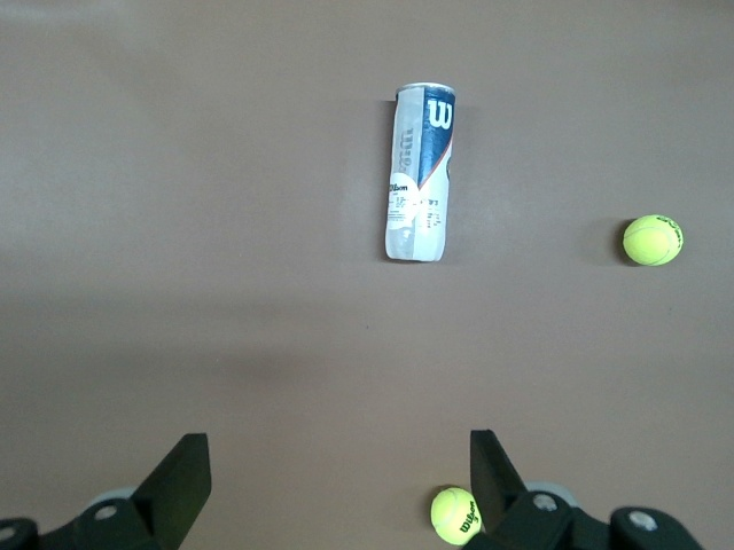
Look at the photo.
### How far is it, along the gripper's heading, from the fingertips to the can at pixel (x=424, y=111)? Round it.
Approx. 0.39 m.

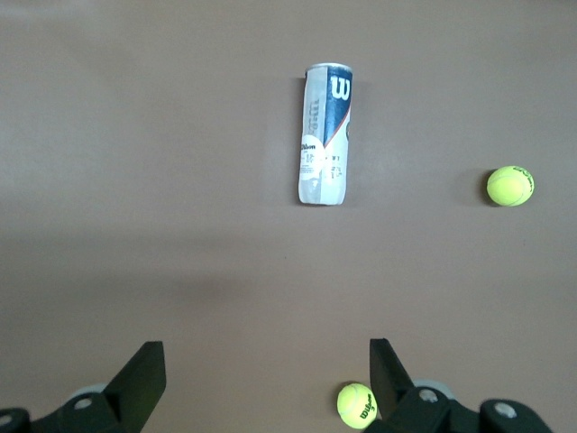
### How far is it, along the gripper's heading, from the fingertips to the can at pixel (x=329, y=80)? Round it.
Approx. 0.38 m.

